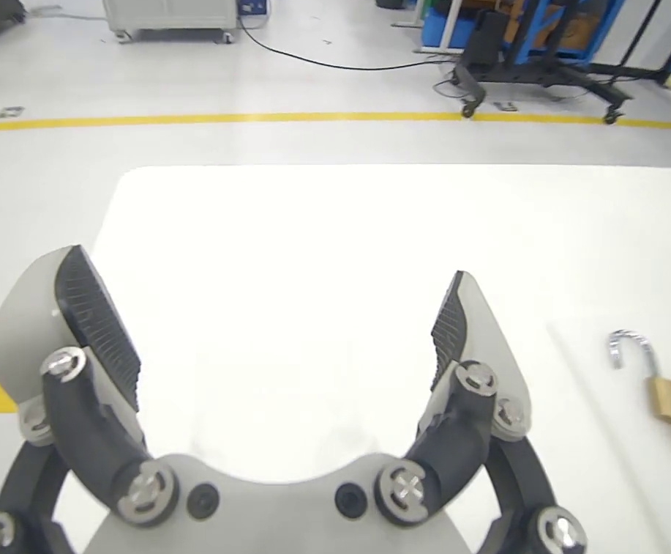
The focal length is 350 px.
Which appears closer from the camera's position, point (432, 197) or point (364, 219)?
point (364, 219)

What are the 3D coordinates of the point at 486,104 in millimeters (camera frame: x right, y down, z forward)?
(929, -1057, 2192)

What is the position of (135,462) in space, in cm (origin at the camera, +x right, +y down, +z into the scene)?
(-3.8, 3.6, 6.3)

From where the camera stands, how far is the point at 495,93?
90.68 inches

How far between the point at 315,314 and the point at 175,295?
12.7 centimetres

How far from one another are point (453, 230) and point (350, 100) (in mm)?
1967

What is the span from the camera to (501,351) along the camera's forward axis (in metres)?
0.101

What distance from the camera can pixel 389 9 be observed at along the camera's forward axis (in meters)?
3.477

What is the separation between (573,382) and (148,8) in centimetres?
322.9

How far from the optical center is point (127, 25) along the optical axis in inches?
90.20

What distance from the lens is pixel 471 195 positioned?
0.443 meters

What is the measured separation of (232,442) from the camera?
24.1 centimetres

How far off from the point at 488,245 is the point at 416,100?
2.092 metres

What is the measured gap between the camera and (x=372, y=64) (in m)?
2.473

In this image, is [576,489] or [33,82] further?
[33,82]

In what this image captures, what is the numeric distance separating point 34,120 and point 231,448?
2.211m

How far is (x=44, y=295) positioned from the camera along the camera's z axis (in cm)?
7.9

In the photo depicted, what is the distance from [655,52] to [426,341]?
3499 mm

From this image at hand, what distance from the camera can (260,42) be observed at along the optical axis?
8.447 ft

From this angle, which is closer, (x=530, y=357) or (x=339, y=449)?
(x=339, y=449)

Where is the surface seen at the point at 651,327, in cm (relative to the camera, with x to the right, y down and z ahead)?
(29.5, 4.8, 35.1)

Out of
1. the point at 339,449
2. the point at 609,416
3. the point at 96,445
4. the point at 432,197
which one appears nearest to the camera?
the point at 96,445

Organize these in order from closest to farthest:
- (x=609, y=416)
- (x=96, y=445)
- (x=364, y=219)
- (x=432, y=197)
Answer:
(x=96, y=445) → (x=609, y=416) → (x=364, y=219) → (x=432, y=197)
